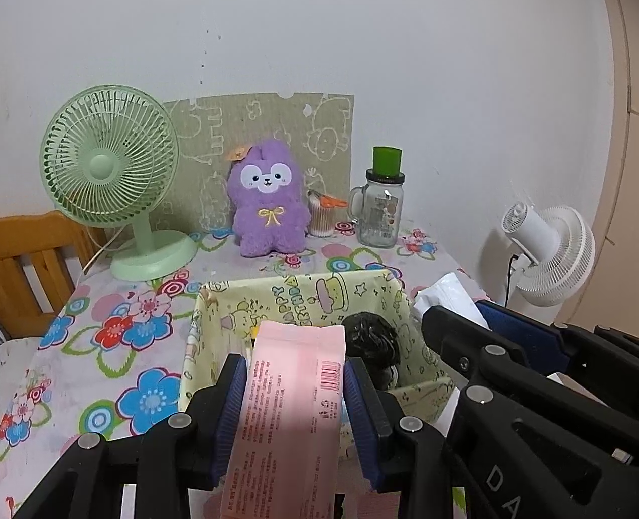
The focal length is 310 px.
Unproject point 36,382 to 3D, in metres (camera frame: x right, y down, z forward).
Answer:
(-0.356, 0.149, 0.242)

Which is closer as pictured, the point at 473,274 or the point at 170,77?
the point at 170,77

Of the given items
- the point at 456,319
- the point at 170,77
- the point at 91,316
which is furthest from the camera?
the point at 170,77

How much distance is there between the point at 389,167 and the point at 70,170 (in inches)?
19.99

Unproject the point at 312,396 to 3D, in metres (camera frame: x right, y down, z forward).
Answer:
(-0.002, 0.052, 0.110)

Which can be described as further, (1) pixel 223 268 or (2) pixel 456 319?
(1) pixel 223 268

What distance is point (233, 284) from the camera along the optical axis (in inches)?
11.38

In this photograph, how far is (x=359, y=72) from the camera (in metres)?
0.552

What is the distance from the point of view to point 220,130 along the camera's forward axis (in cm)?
55.1

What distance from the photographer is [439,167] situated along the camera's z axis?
0.691 m

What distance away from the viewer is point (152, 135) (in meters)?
0.345

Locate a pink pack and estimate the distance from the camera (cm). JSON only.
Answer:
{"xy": [289, 430], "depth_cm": 9.9}

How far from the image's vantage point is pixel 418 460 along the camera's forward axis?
2.30 inches

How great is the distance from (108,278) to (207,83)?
41.4cm

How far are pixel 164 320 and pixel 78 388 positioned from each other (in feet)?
0.511

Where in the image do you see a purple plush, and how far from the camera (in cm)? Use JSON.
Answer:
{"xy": [268, 199], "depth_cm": 52.2}

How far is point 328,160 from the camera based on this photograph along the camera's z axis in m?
0.632

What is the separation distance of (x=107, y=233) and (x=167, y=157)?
0.337 m

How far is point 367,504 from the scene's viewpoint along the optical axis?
0.626ft
